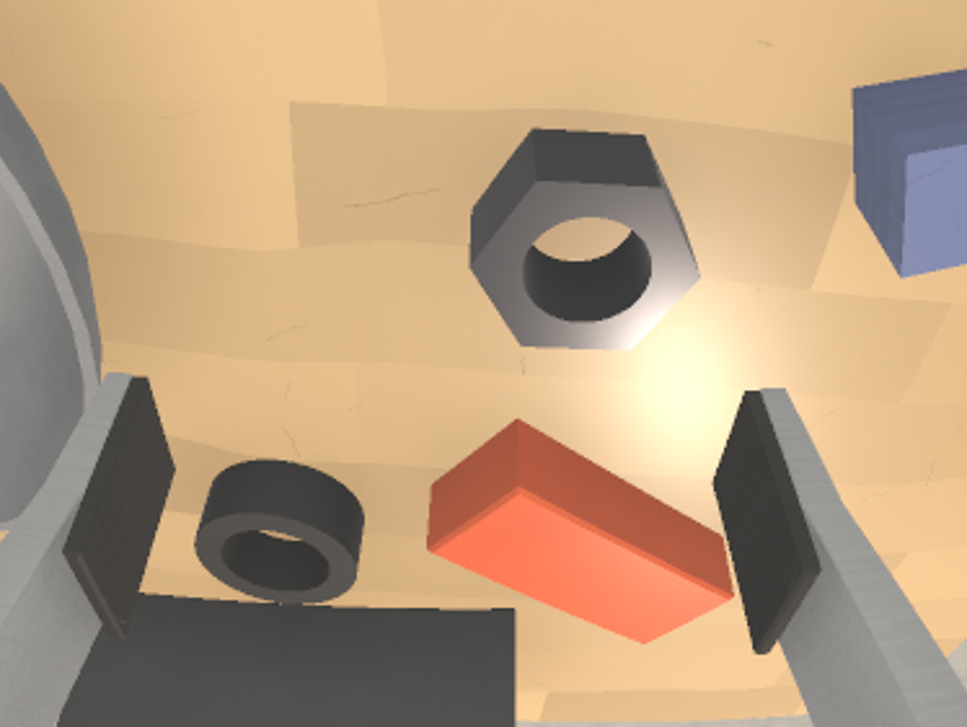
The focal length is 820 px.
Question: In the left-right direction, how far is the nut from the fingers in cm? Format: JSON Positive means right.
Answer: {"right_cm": 3.0}

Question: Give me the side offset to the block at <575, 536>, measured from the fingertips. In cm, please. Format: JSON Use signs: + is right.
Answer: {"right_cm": 3.2}

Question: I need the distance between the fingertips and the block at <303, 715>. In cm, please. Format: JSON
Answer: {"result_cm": 17.6}

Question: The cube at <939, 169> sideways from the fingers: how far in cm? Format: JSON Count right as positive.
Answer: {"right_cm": 8.6}

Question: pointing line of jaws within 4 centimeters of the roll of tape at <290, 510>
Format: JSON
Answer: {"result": false}

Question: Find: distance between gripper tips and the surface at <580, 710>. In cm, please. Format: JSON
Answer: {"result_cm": 26.9}

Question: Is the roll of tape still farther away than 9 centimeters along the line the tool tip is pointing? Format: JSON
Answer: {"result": false}

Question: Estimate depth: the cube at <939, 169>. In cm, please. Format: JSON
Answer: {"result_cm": 12.6}

